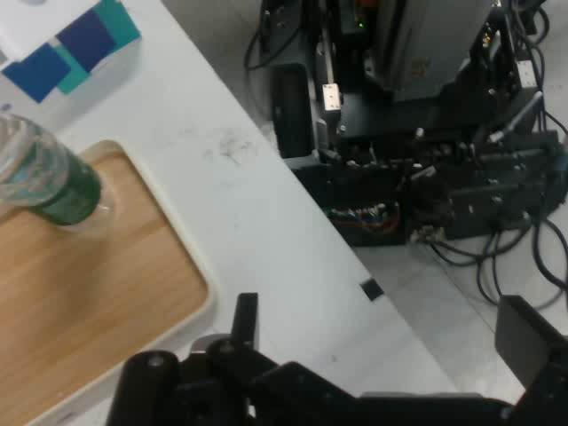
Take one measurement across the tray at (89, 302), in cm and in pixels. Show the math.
Physical span ≈ 17.3 cm
Edge pixels: (11, 213), (114, 366)
Span in pixels = sqrt((114 - 11)^2 + (366 - 213)^2) = 184 px
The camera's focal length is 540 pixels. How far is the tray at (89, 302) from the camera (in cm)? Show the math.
Depth = focal length * physical span / span in pixels = 540 * 17.3 / 184 = 50.8 cm
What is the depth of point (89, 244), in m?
0.49
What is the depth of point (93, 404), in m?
0.47
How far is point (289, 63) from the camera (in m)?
1.01
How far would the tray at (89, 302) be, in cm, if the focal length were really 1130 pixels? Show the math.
Depth = focal length * physical span / span in pixels = 1130 * 17.3 / 184 = 106.2 cm
